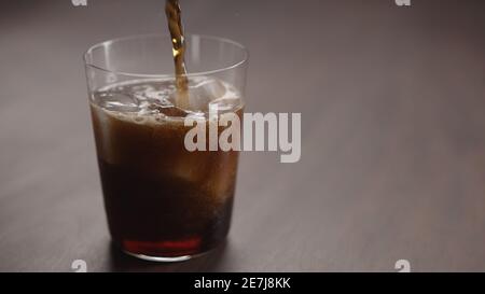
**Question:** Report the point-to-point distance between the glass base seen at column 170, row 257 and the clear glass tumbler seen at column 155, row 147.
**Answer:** 6.4 centimeters

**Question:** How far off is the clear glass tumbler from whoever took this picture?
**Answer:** 55.5 centimeters

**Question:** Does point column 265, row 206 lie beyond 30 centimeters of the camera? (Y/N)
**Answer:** Y

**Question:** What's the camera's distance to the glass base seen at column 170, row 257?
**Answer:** 58.3 centimeters

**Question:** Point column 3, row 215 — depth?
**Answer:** 61.0 centimeters

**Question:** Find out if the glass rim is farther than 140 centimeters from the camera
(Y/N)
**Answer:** N

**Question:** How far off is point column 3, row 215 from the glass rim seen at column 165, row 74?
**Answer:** 12.1 centimeters

